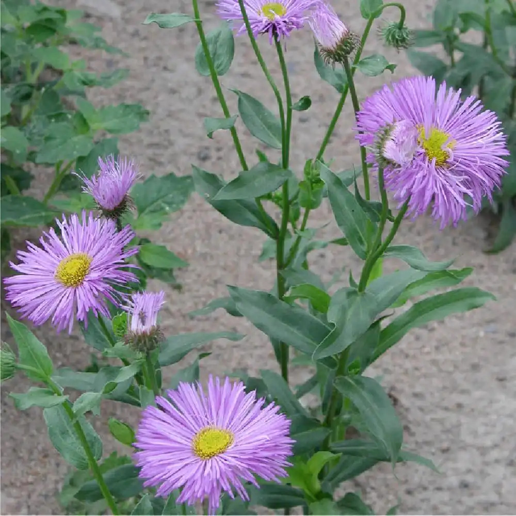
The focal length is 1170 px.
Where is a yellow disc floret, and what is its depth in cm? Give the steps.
Position in the image: (211, 442)
Edge pixels: (192, 448), (232, 435)
Apparent span = √((232 − 192)² + (448 − 435)²) = 42 px
True span ≈ 1.2 cm
Depth = focal length × true span / apparent span = 1170 × 1.2 / 42 = 33.4 cm
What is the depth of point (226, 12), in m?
0.386
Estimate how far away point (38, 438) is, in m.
0.527
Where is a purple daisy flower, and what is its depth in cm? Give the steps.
Position in the image: (211, 442)
Edge pixels: (137, 447), (287, 435)
Apparent span = √((287 − 137)² + (447 − 435)²) = 150 px
True span ≈ 4.2 cm
Depth = focal length × true span / apparent span = 1170 × 4.2 / 150 = 32.8 cm
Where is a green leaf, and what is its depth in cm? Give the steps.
Position in the image: (431, 313)
Edge pixels: (373, 357), (487, 292)
Apparent span = √((487 − 373)² + (357 − 292)²) = 131 px
True span ≈ 4.7 cm
Depth = focal length × true span / apparent span = 1170 × 4.7 / 131 = 42.0 cm
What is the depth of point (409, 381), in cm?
55.2
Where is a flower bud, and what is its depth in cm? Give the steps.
Position in the image: (397, 35)
Edge pixels: (379, 29), (413, 41)
Apparent span = √((413 − 379)² + (41 − 29)²) = 36 px
True span ≈ 1.2 cm
Depth = focal length × true span / apparent span = 1170 × 1.2 / 36 = 39.0 cm
